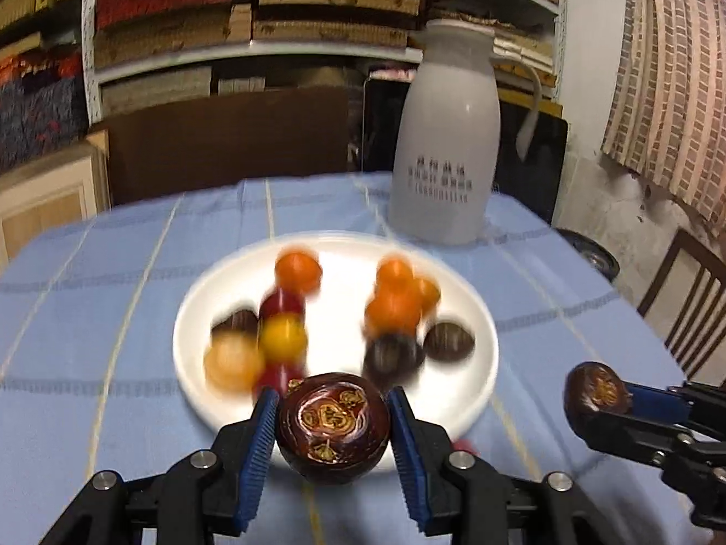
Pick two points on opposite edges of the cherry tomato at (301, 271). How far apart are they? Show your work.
Physical span ≈ 4.3 cm
Endpoints: (277, 261), (320, 280)
Apparent span = √((320 - 277)² + (280 - 261)²) = 47 px
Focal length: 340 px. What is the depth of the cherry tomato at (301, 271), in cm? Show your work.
Distance = focal length × physical span / apparent span = 340 × 4.3 / 47 = 31.1 cm
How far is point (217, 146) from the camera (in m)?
0.960
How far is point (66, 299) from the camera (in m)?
0.314
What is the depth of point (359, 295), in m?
0.325
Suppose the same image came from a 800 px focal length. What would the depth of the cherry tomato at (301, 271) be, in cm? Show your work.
Distance = focal length × physical span / apparent span = 800 × 4.3 / 47 = 73.2 cm
